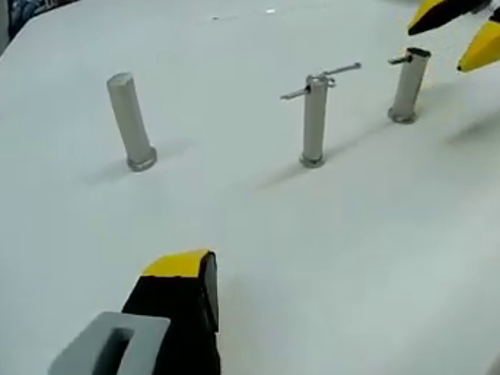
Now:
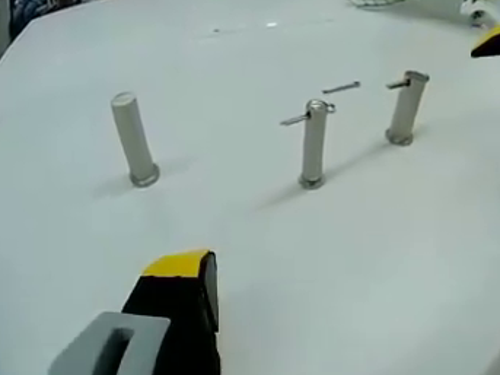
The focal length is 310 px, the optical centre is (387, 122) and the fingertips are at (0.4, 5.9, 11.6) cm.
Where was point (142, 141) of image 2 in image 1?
[139, 123]
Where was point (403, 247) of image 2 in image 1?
[408, 225]
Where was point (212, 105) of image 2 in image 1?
[210, 89]
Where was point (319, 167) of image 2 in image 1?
[320, 145]
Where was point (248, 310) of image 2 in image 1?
[247, 296]
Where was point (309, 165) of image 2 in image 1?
[310, 144]
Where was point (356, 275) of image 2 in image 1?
[360, 255]
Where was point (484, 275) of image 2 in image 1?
[492, 257]
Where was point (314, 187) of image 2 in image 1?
[315, 166]
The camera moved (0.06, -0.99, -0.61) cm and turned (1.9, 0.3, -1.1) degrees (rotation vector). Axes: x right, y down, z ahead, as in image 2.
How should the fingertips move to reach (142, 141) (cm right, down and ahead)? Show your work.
Same point in image 1: (139, 123)
Lens distortion: too large to triangulate
Estimated depth ≈ 15.9 cm
Right of the camera ≈ -16.4 cm
Down from the camera ≈ 1.3 cm
Offset = (right, down, depth) − fingertips = (-16.4, 1.3, 15.9) − (0.4, 5.9, 11.6) = (-16.8, -4.6, 4.3) cm
Between the fingers? no
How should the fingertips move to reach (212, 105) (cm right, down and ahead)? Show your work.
Same point in image 1: (210, 89)
Lens distortion: too large to triangulate
Estimated depth ≈ 26.7 cm
Right of the camera ≈ -17.1 cm
Down from the camera ≈ -1.6 cm
Offset = (right, down, depth) − fingertips = (-17.1, -1.6, 26.7) − (0.4, 5.9, 11.6) = (-17.5, -7.5, 15.1) cm
Between the fingers? no
